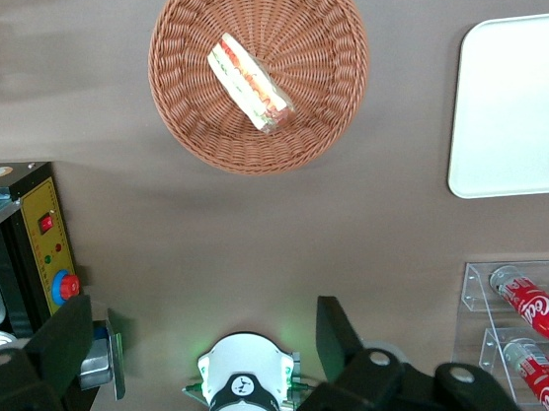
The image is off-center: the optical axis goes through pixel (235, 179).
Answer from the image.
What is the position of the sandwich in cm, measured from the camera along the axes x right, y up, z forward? (2.0, 11.8, 47.4)
